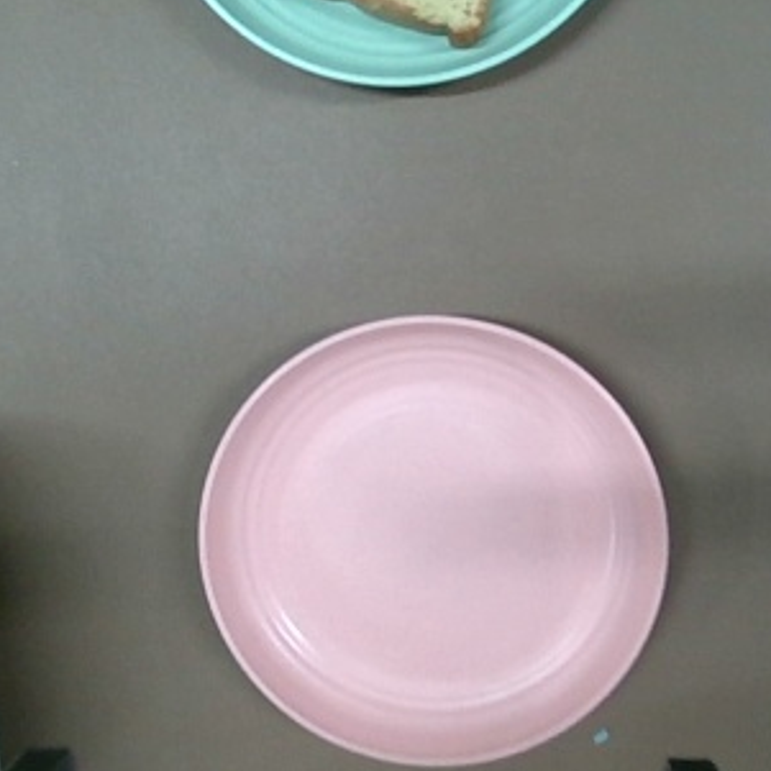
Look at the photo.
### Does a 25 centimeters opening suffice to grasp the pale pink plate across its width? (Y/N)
Y

